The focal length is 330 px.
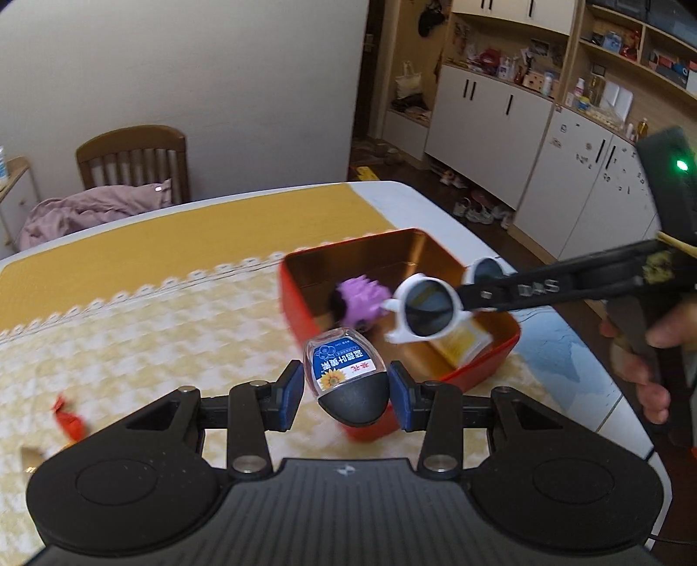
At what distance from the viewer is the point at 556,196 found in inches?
63.60

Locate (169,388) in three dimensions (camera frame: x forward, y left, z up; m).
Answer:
(0.265, 0.165, -0.091)

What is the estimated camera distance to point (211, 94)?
902mm

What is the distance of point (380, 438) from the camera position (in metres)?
0.26

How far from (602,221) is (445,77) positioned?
155.6 cm

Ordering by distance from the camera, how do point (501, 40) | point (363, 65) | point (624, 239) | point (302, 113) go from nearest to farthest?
1. point (302, 113)
2. point (624, 239)
3. point (501, 40)
4. point (363, 65)

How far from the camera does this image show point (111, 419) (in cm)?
22.7

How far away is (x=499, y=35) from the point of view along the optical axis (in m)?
1.72

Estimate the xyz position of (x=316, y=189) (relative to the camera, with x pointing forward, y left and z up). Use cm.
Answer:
(56.1, 5.2, 18.1)

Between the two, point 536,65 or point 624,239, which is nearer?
point 624,239

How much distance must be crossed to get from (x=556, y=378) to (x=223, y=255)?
0.45m

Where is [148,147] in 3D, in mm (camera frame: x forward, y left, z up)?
(814, 619, 450)

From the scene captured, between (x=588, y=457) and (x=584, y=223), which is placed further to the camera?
(x=584, y=223)

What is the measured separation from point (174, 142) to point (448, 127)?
208.6cm

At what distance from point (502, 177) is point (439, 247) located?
1975 mm

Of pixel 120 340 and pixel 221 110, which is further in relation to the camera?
pixel 221 110

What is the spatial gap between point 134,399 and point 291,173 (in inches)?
46.54

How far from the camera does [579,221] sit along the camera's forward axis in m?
1.52

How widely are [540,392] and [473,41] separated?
2775 millimetres

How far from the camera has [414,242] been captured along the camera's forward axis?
1.291ft

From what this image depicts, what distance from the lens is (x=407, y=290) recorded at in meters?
0.22

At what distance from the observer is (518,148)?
1744mm

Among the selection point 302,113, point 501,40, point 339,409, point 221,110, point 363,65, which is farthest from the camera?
point 363,65
